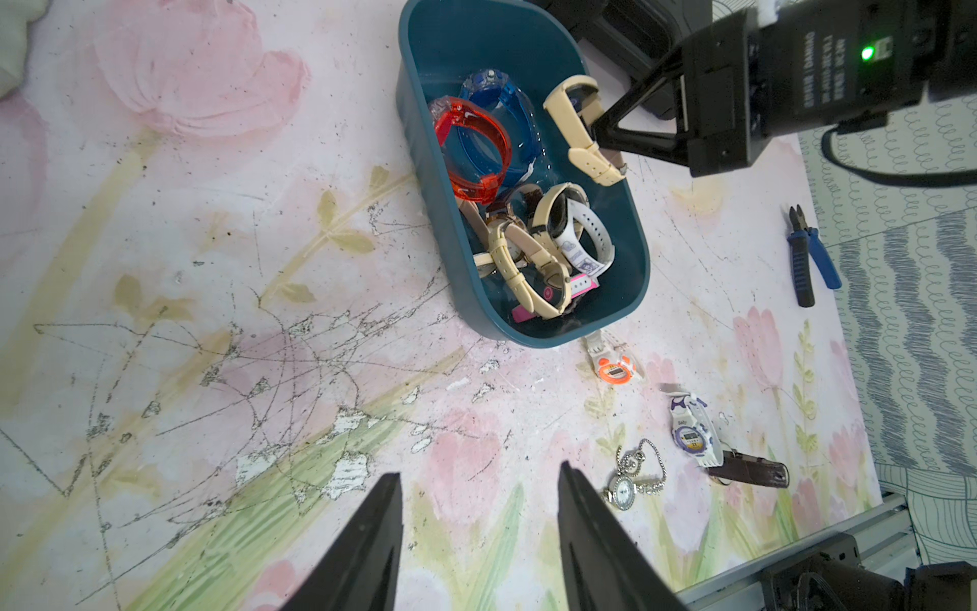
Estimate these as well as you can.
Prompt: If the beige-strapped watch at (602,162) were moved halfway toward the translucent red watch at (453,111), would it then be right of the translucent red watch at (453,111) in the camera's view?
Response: Yes

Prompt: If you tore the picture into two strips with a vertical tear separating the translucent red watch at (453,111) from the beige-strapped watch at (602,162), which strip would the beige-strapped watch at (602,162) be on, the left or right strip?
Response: Right

